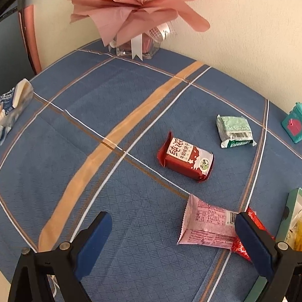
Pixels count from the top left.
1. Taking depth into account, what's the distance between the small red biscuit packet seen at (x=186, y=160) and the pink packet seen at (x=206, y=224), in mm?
86
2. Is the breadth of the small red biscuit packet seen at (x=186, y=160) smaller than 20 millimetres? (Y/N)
N
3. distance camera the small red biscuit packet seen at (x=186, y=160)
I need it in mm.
206
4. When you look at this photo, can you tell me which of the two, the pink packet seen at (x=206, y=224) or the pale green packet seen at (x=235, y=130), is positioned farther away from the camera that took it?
pale green packet
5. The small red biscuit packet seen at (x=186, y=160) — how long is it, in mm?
75
